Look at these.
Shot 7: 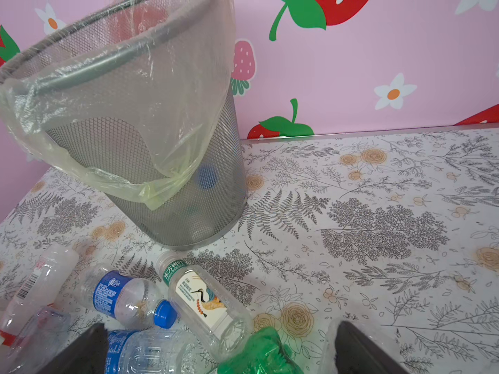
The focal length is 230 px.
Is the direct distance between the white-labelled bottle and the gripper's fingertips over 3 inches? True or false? True.
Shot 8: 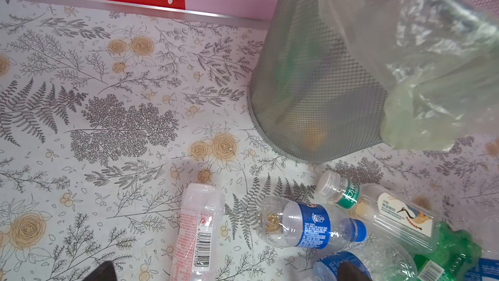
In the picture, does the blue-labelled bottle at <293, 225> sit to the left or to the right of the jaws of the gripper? Right.
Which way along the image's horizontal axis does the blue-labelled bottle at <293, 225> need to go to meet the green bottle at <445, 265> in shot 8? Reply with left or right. Right.
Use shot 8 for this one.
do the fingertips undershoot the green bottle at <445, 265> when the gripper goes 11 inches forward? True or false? False.
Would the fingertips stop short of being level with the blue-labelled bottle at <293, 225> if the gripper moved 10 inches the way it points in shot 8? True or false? False.
